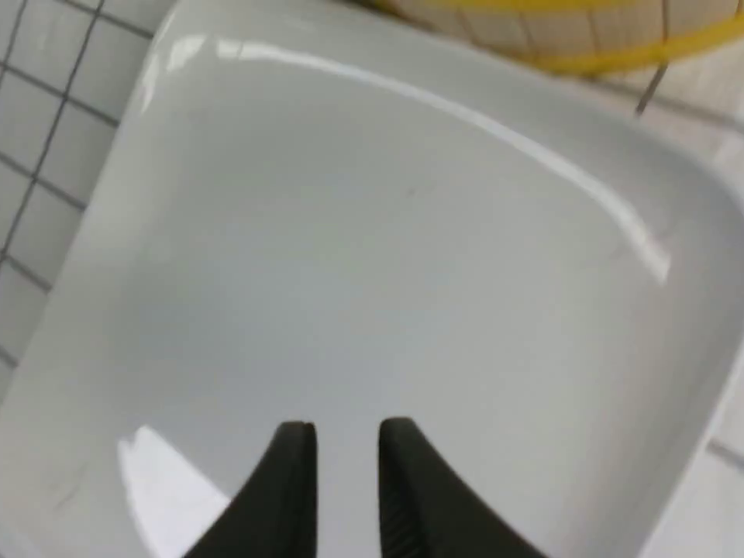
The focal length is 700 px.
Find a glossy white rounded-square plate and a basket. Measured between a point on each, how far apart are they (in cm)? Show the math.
Glossy white rounded-square plate: pixel (391, 239), depth ≈ 24.8 cm
Basket: pixel (567, 36), depth ≈ 19.9 cm
Difference in the image plane ≈ 6.9 cm
Depth difference = 24.8 − 19.9 = 4.9 cm
Total distance = √(difference in the image plane² + depth difference²) = √(6.9² + 4.9²) = 8.5 cm
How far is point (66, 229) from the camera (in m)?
0.335
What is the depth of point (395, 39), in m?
0.240
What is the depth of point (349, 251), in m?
0.256
